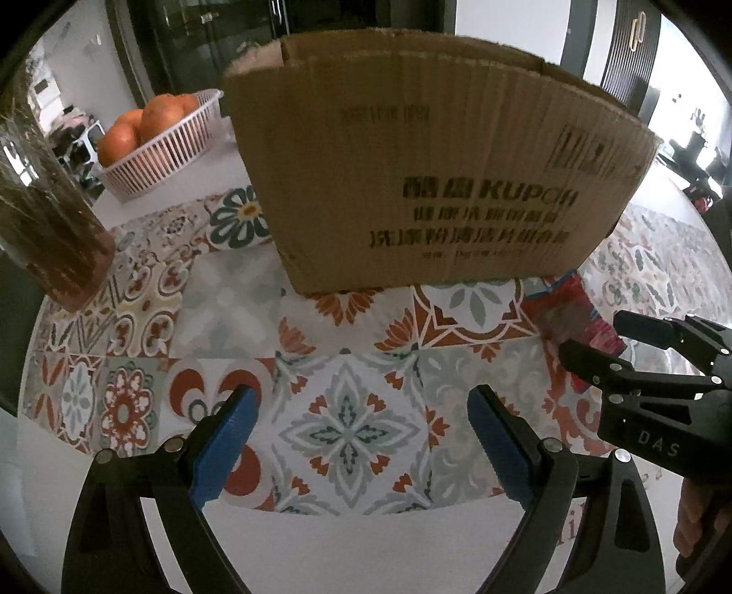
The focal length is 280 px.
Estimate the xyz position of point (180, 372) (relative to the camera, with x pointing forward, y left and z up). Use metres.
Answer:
(0.172, 0.133, -0.046)

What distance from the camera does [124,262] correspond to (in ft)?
0.763

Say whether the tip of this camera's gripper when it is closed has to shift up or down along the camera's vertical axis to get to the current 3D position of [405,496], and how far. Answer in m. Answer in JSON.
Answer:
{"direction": "down", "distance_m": 0.070}

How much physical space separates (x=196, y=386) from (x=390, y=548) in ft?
0.535

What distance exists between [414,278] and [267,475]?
0.157m

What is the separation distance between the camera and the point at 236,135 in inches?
3.40

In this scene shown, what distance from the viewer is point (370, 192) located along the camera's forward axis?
0.119 metres

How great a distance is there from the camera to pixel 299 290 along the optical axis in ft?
0.612

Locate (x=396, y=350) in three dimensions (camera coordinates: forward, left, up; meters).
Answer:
(0.175, -0.022, -0.025)

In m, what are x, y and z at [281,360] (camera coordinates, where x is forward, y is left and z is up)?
(0.175, 0.052, -0.032)

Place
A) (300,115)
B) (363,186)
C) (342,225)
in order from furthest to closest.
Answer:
(342,225) > (363,186) > (300,115)

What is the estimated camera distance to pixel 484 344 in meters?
0.174

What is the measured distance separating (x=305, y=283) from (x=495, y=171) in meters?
0.130

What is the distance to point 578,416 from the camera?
0.468ft

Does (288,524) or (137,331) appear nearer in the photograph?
(288,524)

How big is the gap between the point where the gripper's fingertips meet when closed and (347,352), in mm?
47

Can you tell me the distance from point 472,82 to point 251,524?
0.243 meters

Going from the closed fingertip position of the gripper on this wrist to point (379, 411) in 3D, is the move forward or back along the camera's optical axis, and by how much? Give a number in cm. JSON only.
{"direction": "forward", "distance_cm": 2.7}

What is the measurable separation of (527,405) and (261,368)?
0.175 metres

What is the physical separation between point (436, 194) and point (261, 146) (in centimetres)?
8.0

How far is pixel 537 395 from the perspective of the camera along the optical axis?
15.4 cm

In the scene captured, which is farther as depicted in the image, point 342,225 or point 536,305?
point 536,305

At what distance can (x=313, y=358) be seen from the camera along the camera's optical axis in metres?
0.175

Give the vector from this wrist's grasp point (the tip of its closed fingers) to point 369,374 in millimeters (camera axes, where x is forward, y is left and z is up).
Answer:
(38, -5, -4)

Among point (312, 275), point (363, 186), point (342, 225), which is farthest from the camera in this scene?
point (312, 275)

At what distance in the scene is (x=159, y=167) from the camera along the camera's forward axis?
0.280 meters

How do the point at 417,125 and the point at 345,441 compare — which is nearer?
the point at 417,125
